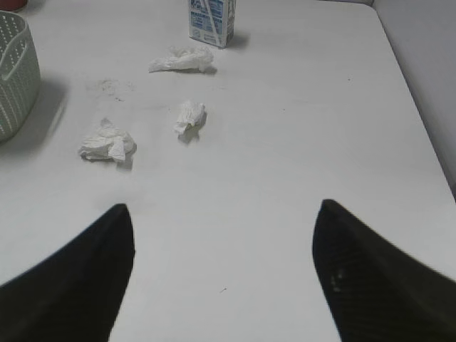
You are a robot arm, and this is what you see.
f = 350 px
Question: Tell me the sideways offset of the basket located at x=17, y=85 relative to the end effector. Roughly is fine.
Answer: Roughly 23cm to the left.

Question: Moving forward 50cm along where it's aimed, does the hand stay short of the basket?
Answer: No

